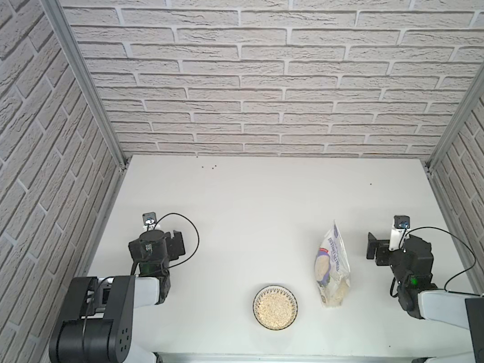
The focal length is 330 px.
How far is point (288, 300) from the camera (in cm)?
85.6
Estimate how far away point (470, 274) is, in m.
0.967
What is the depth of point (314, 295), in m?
0.908
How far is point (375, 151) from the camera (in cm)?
122.7
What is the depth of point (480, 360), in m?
0.476
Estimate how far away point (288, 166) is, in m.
1.229
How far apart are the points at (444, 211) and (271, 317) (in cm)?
71.3
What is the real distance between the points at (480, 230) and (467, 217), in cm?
7.0
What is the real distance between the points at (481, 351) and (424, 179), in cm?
81.7
